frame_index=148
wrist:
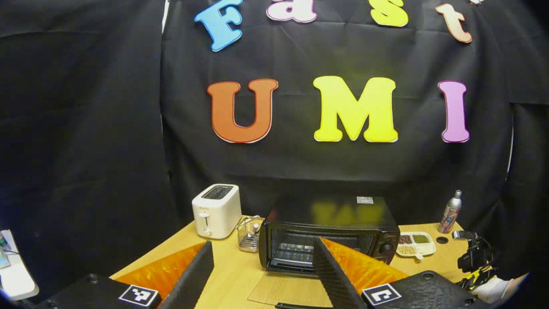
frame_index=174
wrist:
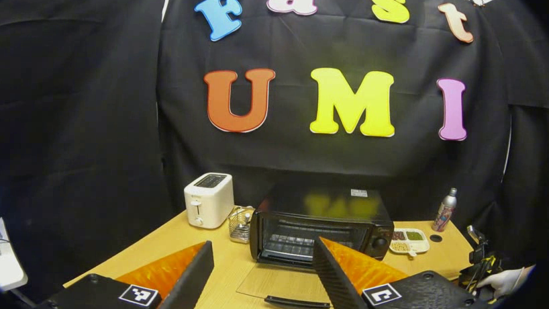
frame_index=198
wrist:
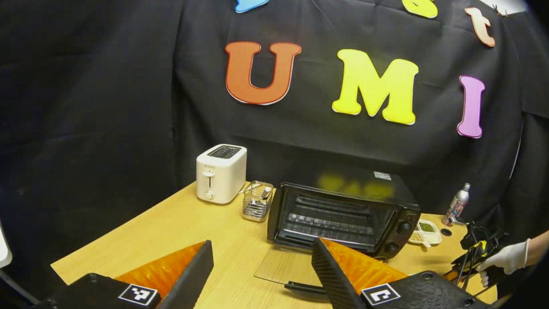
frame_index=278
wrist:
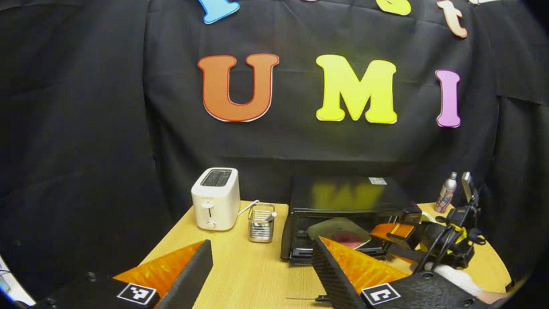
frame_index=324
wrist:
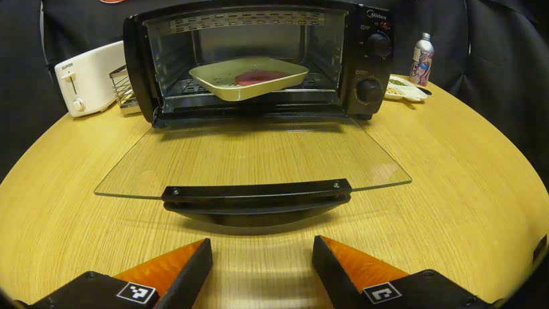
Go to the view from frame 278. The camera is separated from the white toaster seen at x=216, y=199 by 55.5 cm.
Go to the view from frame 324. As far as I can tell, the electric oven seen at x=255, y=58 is 32.8 cm from the camera.
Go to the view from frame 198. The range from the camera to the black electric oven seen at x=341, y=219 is 53.3 cm.
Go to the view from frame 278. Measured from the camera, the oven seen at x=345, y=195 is 48.4 cm away.
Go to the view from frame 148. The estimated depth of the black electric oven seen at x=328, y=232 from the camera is 42.4 cm.
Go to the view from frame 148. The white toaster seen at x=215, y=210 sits 61.8 cm from the camera.
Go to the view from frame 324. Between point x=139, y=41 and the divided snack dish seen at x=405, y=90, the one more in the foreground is point x=139, y=41.
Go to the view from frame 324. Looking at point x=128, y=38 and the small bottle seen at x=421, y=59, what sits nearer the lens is point x=128, y=38.
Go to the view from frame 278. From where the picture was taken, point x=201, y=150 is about 79.7 cm away.
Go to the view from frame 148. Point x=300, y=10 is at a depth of 73.0 cm.
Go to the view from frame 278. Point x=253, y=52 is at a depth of 72.5 cm.
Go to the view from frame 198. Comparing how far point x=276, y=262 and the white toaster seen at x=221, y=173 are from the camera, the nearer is point x=276, y=262.
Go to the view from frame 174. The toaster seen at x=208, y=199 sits 61.7 cm from the camera.
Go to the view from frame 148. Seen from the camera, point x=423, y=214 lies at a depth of 73.0 cm.
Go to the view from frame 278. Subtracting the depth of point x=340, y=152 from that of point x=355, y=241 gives -30.0 cm.
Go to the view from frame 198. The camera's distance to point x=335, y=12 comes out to 65.4 cm.
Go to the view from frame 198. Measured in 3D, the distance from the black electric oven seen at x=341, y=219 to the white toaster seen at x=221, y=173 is 36.3 cm.
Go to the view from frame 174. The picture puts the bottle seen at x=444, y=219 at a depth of 53.0 cm.
